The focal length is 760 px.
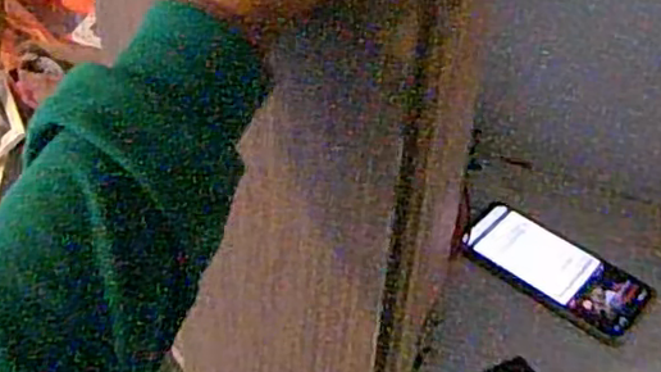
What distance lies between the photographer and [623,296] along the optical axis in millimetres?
703

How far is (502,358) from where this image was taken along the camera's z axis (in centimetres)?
66.3

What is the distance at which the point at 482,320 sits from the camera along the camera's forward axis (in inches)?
26.74

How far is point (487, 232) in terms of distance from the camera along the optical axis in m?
0.74

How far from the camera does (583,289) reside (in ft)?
2.33

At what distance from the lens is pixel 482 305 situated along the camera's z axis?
688mm

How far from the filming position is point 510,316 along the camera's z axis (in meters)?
0.69

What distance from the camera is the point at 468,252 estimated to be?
0.71 metres

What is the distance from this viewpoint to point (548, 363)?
664mm
